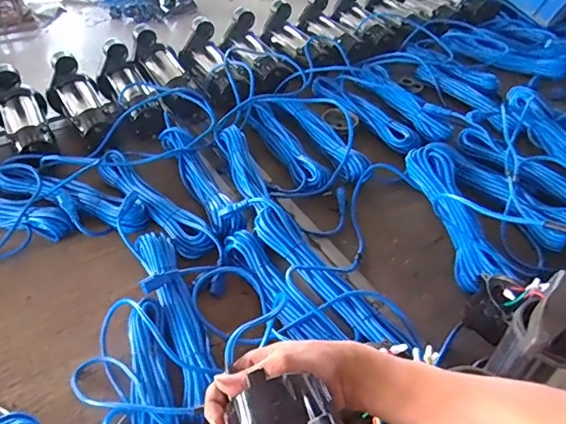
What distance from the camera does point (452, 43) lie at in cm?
152.5

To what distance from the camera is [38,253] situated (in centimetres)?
89.3

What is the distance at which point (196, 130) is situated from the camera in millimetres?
1234

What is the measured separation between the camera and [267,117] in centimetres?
117.9

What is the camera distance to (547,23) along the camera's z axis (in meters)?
1.653

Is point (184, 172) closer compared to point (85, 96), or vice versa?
point (184, 172)

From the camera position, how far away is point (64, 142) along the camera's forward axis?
1.177m

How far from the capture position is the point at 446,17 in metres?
1.576

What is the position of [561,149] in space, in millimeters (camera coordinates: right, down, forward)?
(619, -140, 1129)

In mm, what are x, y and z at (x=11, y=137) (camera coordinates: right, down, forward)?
(-593, -164, 1036)

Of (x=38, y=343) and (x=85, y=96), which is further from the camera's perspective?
(x=85, y=96)

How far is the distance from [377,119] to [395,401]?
2.913 ft

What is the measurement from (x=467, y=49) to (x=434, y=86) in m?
0.249

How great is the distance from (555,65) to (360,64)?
576mm

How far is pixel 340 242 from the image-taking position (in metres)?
0.936

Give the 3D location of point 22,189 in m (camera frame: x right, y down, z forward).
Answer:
(-0.546, -0.046, 0.996)

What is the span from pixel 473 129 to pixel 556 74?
0.506m

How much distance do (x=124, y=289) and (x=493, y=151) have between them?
2.806ft

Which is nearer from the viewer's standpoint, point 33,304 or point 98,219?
point 33,304

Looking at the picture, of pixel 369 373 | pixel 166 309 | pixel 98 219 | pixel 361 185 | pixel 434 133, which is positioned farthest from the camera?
pixel 434 133

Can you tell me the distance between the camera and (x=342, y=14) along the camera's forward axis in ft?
5.168

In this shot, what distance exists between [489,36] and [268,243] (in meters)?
1.164

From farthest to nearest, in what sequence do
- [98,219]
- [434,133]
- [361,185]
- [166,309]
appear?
[434,133] > [361,185] > [98,219] > [166,309]
